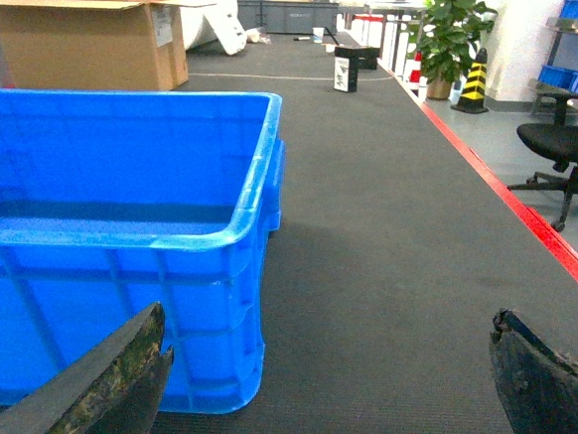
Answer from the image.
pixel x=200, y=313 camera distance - 0.254 m.
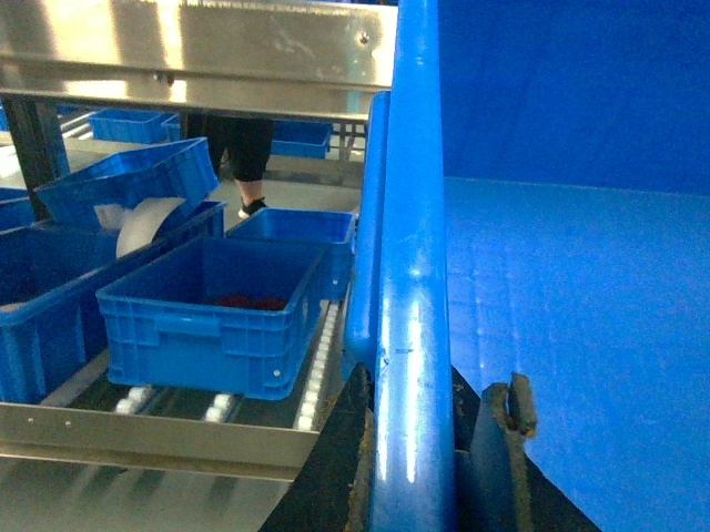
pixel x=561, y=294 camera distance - 0.278 m.
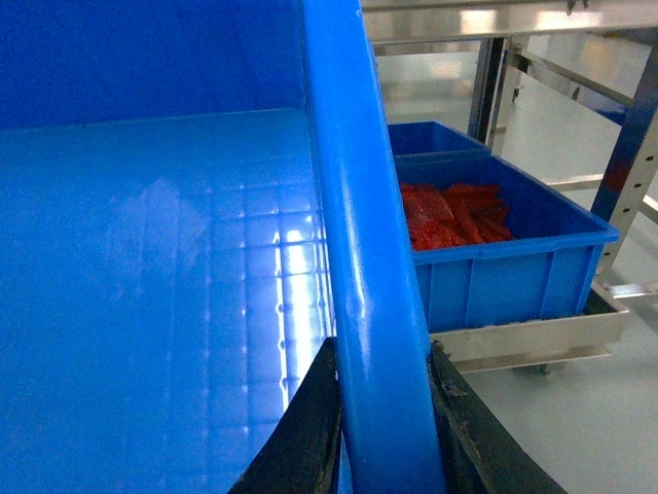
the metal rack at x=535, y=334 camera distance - 0.736 m.
